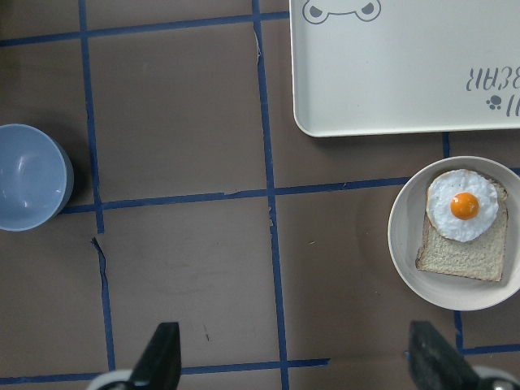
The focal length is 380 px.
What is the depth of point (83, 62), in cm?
52.3
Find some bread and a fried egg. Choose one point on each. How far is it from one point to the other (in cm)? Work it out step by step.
Bread: at (477, 259), depth: about 49.0 cm
Fried egg: at (463, 198), depth: about 47.4 cm
Offset across the image: about 8.4 cm
Depth offset = 49.0 - 47.4 = 1.6 cm
Distance = sqrt(offset across the image^2 + depth offset^2) = sqrt(8.4^2 + 1.6^2) = 8.6 cm
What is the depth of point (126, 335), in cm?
52.7
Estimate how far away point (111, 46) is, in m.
0.52
